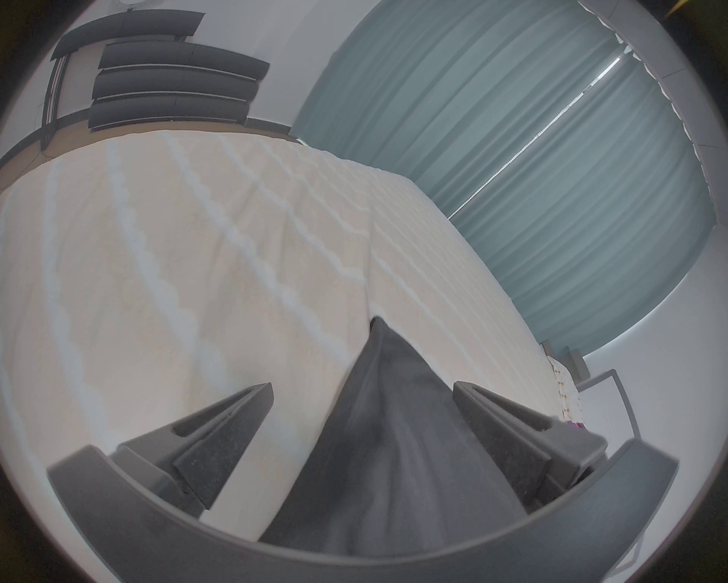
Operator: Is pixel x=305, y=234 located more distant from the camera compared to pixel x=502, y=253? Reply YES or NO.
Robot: NO
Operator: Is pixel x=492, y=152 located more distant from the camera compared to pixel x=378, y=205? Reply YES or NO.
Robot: YES
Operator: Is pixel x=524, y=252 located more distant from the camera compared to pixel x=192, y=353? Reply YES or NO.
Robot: YES
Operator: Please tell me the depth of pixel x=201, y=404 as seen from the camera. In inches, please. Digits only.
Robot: 3.1
